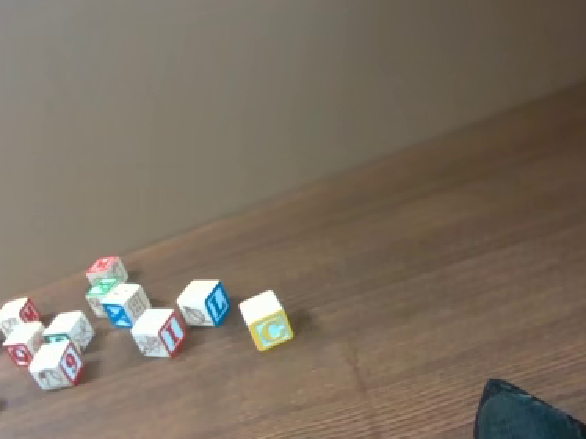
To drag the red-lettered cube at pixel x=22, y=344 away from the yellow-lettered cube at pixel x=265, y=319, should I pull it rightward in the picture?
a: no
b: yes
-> a: no
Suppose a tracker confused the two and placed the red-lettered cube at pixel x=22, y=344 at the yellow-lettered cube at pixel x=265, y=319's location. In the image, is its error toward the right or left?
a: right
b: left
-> a: right
